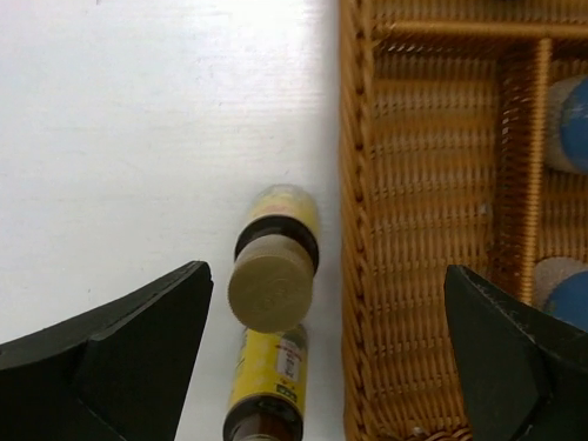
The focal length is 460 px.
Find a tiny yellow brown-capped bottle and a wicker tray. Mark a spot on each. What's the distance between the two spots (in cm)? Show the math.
Tiny yellow brown-capped bottle: at (262, 429), depth ≈ 19.0 cm
Wicker tray: at (450, 65), depth ≈ 28.7 cm
Gap in the image plane ≈ 20.9 cm
Depth gap = 28.7 - 19.0 = 9.7 cm
Straight-line distance = √(gap in the image plane² + depth gap²) = √(20.9² + 9.7²) = 23.0 cm
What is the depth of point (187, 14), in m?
0.272
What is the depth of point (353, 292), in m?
0.247
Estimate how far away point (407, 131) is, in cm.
29.0
